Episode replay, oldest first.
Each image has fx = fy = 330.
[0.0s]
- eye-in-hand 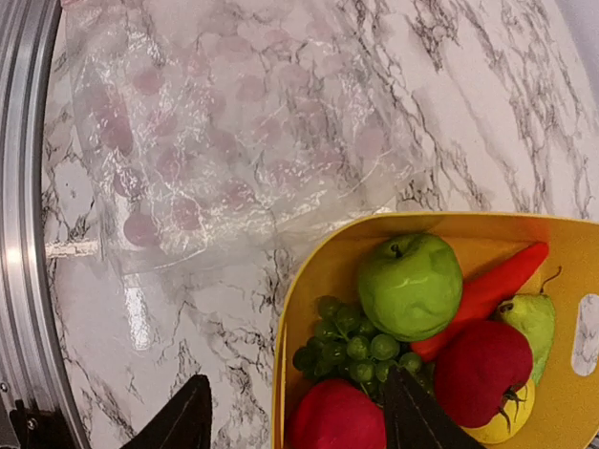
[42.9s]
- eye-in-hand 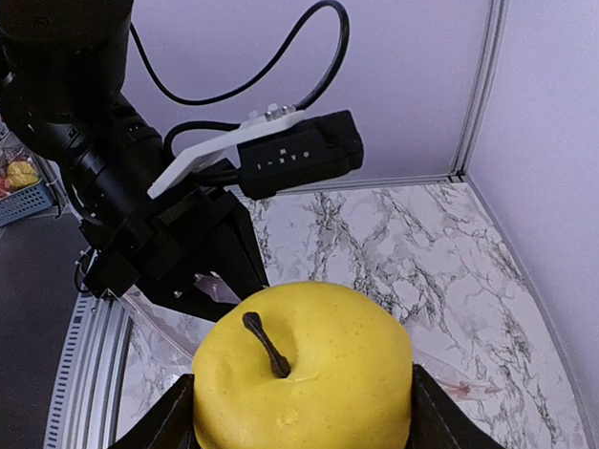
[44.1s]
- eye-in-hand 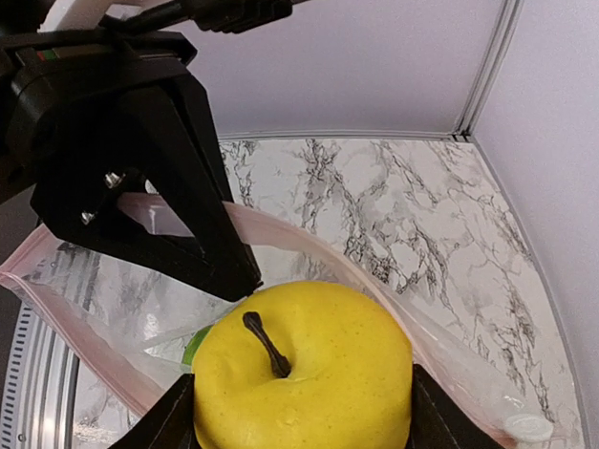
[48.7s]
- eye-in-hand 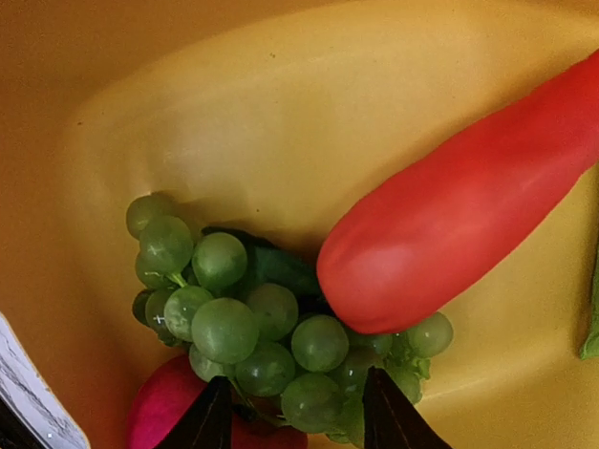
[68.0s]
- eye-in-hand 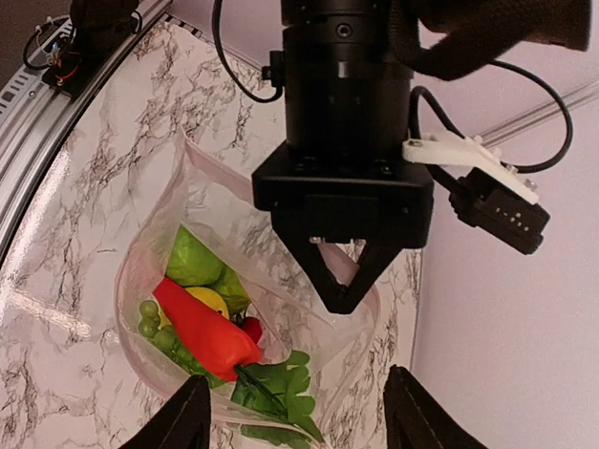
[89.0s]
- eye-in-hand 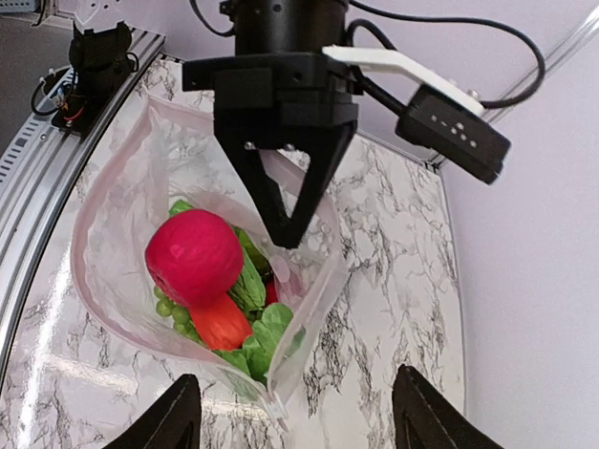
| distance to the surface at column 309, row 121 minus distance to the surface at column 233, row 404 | -23.0 cm |
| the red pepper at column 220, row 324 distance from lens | 24.3 cm |
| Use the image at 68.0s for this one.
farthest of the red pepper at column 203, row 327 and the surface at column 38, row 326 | the surface at column 38, row 326 |
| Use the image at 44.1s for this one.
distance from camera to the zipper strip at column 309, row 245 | 10.6 cm |
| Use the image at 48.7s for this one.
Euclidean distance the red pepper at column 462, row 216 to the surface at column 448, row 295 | 2.4 cm |
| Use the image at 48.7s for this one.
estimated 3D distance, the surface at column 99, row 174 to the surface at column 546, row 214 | 16.1 cm |
